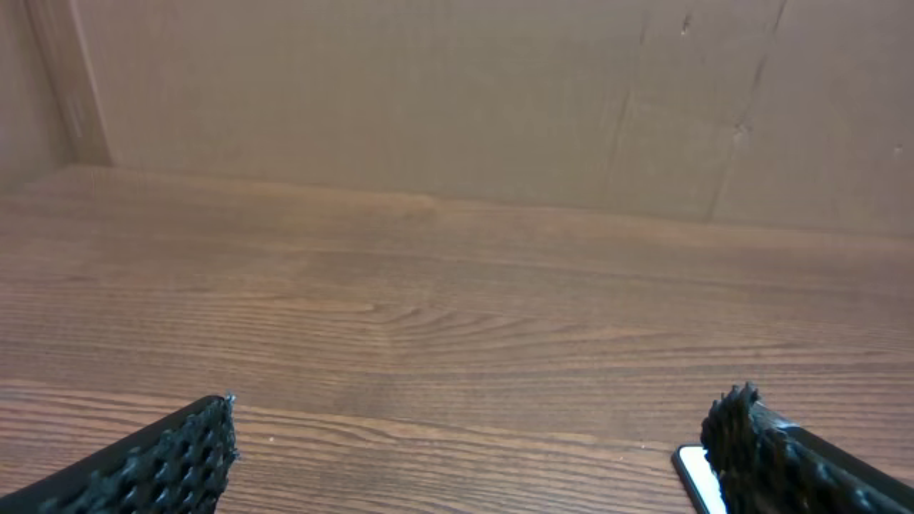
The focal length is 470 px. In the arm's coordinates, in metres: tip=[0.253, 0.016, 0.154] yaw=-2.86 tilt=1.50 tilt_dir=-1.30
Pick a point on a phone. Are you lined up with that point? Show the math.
Phone: at (690, 463)
Going straight down, the gripper lands: below the picture
Offset right in the picture ≈ 0.156 m
Offset up in the picture ≈ 0.114 m
Picture right, in the arm's axes = (cos(yaw), sin(yaw)) = (cos(-2.86), sin(-2.86)) = (-0.961, -0.278)
Picture up, in the arm's axes = (-sin(yaw), cos(yaw)) = (0.278, -0.961)
Move = offset right × picture right + offset up × picture up = 0.156 × (-0.961, -0.278) + 0.114 × (0.278, -0.961) = (-0.118, -0.153) m
Target = tip + move = (0.253, 0.016) + (-0.118, -0.153) = (0.135, -0.137) m
Distance to move = √((-0.118)² + (-0.153)²) = 0.193 m
Lined up (within 0.02 m)? 0.193 ≥ 0.02, so no
